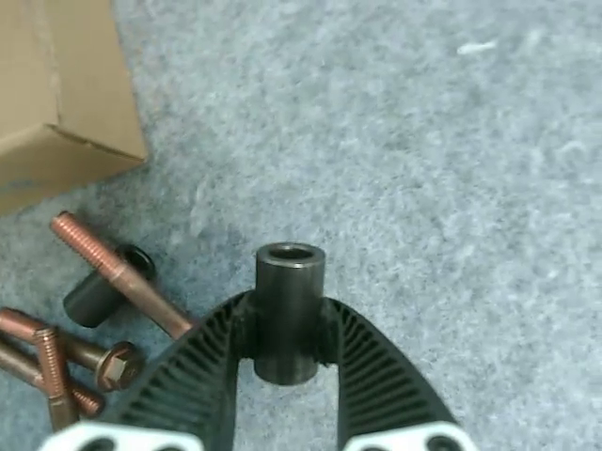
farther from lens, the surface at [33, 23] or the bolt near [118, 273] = the bolt near [118, 273]
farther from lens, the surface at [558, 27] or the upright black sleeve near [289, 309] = the surface at [558, 27]
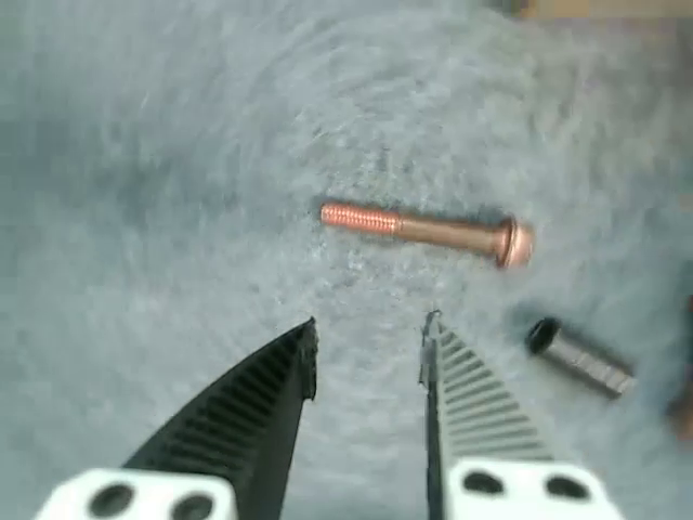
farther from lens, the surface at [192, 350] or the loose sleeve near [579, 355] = the surface at [192, 350]
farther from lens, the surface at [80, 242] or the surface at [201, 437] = the surface at [80, 242]
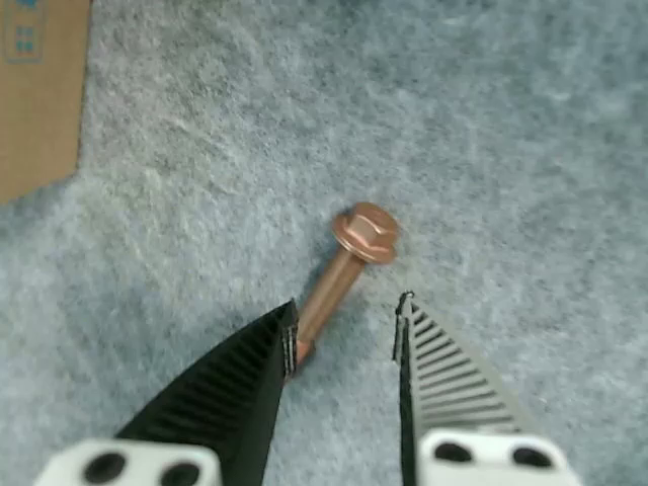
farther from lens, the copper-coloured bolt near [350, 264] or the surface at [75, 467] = the copper-coloured bolt near [350, 264]
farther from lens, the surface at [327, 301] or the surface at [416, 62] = the surface at [327, 301]
